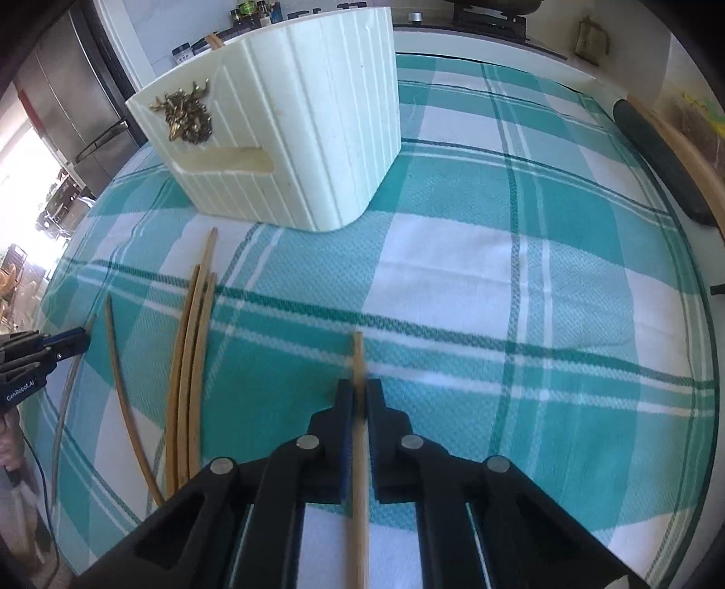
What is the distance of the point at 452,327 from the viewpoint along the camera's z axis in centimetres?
13.3

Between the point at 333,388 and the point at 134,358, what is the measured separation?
6.01 inches

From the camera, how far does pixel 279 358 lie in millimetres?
139

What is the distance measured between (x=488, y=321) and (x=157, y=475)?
212 mm

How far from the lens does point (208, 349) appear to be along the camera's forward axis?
0.146 metres

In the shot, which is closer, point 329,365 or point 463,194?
point 329,365

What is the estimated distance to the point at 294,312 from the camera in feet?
0.489

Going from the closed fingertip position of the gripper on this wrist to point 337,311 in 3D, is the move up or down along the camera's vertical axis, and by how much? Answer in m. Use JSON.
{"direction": "up", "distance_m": 0.038}

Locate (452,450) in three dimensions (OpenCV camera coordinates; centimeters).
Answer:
(4.2, 6.2, 10.9)

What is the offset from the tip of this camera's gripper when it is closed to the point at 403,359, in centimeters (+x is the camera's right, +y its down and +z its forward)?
(2.1, -1.4, 0.1)

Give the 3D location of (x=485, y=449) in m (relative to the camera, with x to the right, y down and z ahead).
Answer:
(0.058, 0.062, 0.107)

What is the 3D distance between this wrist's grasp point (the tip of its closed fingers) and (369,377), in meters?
0.008

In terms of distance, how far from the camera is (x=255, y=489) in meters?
0.064

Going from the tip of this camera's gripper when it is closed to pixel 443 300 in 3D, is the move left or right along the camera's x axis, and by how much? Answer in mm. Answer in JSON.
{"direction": "right", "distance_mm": 43}

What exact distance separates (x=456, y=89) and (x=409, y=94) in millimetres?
71

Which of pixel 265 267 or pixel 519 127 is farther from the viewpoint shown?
pixel 519 127

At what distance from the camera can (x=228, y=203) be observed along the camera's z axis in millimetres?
172

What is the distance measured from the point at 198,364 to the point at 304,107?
5.57 inches

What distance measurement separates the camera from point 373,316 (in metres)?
0.141

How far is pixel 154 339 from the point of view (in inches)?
6.15

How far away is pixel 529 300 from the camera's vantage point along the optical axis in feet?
0.434

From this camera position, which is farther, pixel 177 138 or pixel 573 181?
pixel 573 181

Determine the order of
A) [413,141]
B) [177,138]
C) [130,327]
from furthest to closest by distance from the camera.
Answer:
1. [413,141]
2. [130,327]
3. [177,138]

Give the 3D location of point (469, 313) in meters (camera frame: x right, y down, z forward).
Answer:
(0.057, 0.000, 0.135)

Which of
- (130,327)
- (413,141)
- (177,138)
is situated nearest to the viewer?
(177,138)

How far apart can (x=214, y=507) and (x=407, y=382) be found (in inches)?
3.83

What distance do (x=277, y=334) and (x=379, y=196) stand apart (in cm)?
11.2
